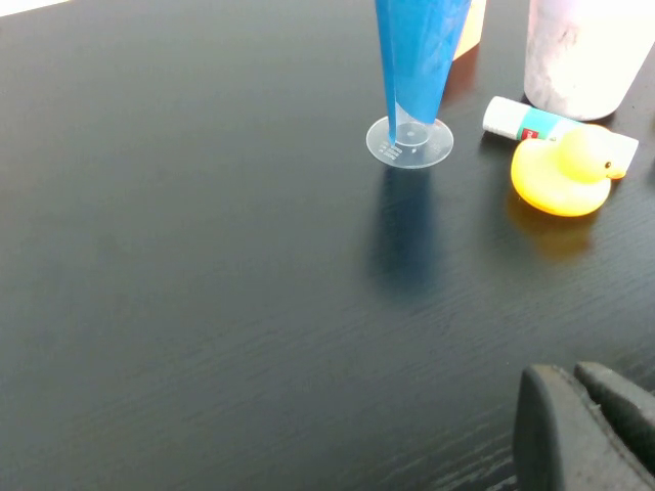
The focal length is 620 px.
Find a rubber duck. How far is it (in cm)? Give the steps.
Pixel: (563, 176)
Endpoints: (559, 141), (578, 215)
Span in the image = sqrt((578 - 559)^2 + (215 - 141)^2) = 76 px
Real span ≈ 3.8 cm
Distance = focal length * real span / span in the image = 620 * 3.8 / 76 = 31.0 cm
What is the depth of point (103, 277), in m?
0.306
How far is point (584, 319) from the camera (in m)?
0.277
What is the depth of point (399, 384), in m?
0.257
